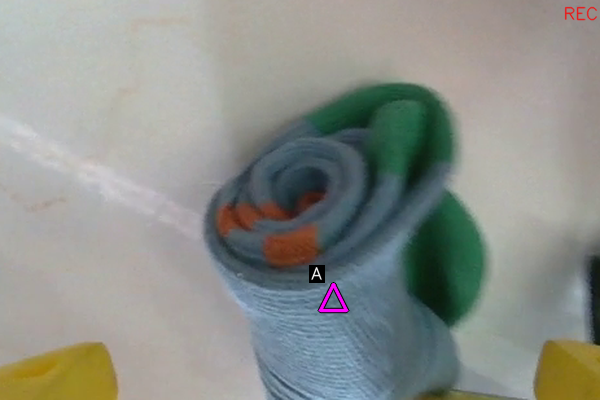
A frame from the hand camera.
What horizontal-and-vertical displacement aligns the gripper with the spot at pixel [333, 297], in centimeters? right by 0.2 and up by 0.2
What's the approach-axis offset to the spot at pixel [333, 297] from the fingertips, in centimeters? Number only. 1.8
